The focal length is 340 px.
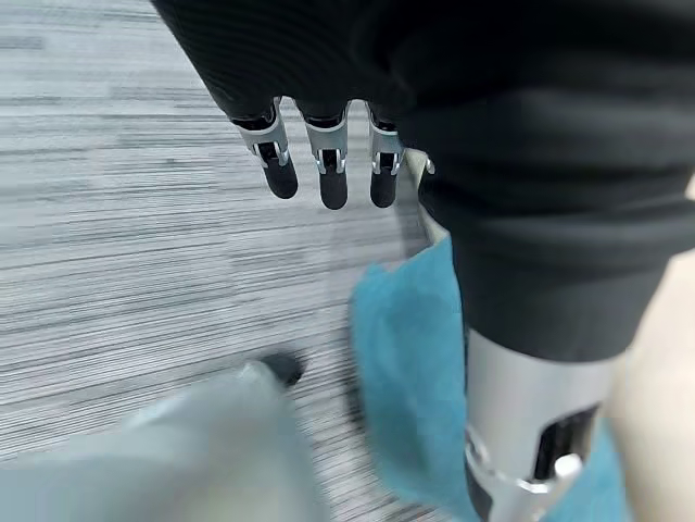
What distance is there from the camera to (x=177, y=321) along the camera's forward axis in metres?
0.551

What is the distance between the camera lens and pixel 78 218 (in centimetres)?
55.5

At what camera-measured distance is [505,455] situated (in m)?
0.071

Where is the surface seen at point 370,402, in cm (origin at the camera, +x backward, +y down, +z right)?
(-49.7, 17.9, 2.3)

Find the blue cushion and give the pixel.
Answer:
(407, 381)

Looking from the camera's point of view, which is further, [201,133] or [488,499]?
[201,133]

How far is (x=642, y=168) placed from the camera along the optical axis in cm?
4.6

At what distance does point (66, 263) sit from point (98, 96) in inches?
12.56

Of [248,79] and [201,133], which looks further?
[201,133]

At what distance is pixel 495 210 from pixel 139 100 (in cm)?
79.1

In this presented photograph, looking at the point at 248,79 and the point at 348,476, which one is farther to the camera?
the point at 348,476

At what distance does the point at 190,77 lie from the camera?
0.684m

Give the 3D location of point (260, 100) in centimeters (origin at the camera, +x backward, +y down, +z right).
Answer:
(-9.4, -5.0, -2.6)

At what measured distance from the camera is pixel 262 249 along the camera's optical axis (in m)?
0.621

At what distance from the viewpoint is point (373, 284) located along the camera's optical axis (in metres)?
0.517

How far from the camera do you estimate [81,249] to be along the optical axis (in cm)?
54.4

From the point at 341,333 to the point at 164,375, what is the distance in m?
0.288

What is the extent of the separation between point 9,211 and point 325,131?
2.131 ft
